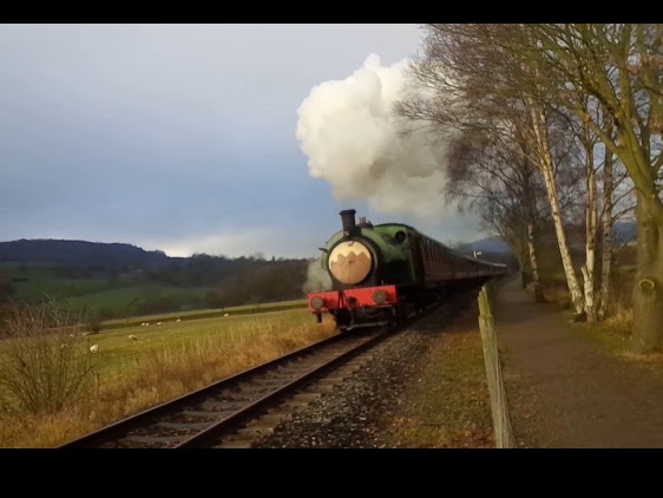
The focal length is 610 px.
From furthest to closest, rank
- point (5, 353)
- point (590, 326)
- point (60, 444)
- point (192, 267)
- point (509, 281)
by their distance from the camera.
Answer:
point (509, 281)
point (590, 326)
point (192, 267)
point (5, 353)
point (60, 444)

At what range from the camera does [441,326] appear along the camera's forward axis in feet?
51.8

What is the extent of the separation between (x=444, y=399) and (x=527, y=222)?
65.2 feet

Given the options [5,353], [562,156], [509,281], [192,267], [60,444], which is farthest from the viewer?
[509,281]

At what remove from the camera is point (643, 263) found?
943 cm

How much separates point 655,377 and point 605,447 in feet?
10.8

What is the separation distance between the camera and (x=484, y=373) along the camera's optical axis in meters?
8.89

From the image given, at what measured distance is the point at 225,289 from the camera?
451 inches

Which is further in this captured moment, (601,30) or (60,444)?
(601,30)

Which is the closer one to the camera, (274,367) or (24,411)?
(24,411)

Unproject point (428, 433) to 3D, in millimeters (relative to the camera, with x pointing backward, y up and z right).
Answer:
(-6004, -1785, 940)

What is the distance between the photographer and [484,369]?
909 cm

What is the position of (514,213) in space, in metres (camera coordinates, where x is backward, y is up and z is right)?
(-26.69, 1.56, 7.92)

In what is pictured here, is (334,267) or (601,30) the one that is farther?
(334,267)

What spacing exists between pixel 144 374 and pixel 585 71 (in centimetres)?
843

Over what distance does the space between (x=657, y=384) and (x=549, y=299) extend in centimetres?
1603

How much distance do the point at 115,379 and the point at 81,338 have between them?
1.87 metres

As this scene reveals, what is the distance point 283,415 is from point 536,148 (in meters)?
11.0

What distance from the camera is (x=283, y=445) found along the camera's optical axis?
5.90 meters

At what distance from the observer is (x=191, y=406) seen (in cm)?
789

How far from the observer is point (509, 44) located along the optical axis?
31.3 ft

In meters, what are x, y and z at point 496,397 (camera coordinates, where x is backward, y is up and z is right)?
(-4.35, -1.04, 1.15)

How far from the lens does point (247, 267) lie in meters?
12.3
